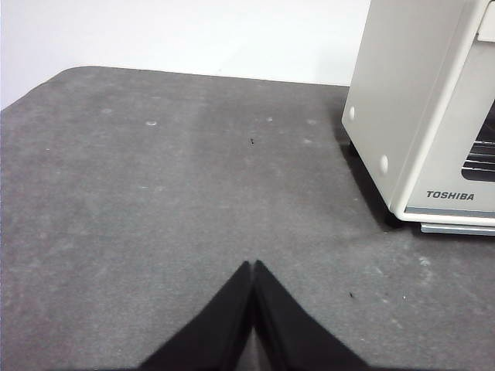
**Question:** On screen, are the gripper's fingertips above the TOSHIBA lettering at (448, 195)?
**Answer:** No

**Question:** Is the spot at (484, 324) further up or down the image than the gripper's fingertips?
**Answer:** Down

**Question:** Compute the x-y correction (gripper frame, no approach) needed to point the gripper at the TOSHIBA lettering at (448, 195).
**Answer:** Right by 16.4cm, down by 4.1cm

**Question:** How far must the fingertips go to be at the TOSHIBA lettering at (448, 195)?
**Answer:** About 24.0cm

